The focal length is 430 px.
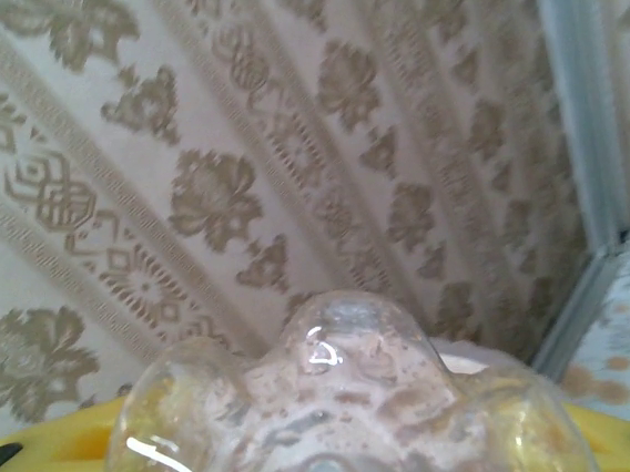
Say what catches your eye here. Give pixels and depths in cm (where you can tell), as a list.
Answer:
- clear plastic bottle (347,412)
- metal corner post (581,113): 54.8 cm

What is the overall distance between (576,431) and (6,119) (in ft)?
0.849

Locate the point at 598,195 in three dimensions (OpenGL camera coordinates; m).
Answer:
(0.409, 0.058, -0.614)

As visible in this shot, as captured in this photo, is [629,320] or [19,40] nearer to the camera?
[19,40]

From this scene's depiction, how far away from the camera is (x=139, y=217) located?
0.847 feet

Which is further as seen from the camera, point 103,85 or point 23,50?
point 103,85

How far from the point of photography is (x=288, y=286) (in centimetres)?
33.2

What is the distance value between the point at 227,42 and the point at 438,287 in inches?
12.11

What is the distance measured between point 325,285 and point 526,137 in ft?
1.066

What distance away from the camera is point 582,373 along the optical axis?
503mm

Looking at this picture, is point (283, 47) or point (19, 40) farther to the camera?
point (283, 47)

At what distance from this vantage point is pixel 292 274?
0.332 m

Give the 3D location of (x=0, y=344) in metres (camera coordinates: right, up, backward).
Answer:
(-0.165, -0.057, -0.226)

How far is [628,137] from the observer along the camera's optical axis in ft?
1.832

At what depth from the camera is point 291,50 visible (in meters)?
0.301

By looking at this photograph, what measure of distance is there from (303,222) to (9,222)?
185 mm

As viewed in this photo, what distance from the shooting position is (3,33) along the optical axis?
0.208m

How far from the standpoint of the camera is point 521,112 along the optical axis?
49.2 centimetres
